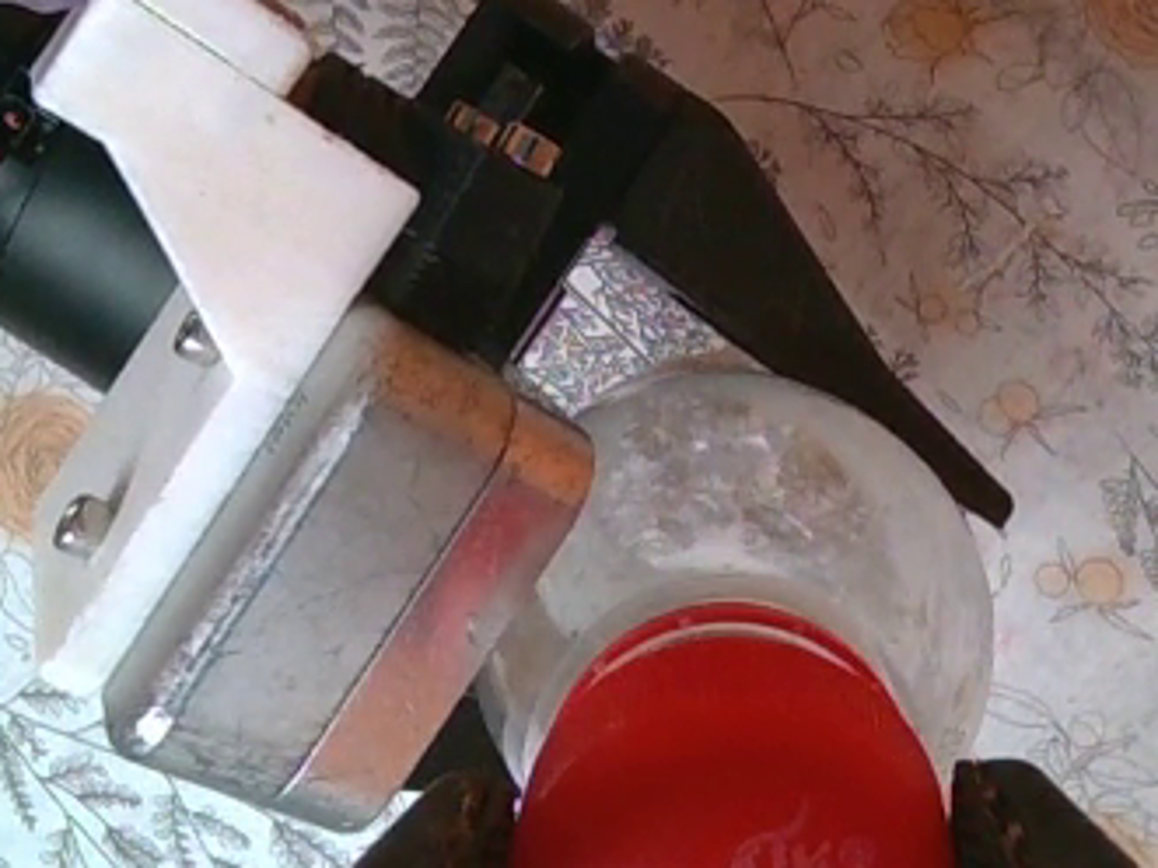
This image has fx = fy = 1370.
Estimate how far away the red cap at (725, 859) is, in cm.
9.1
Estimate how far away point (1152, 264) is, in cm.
32.4
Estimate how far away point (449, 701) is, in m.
0.115
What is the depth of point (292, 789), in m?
0.112
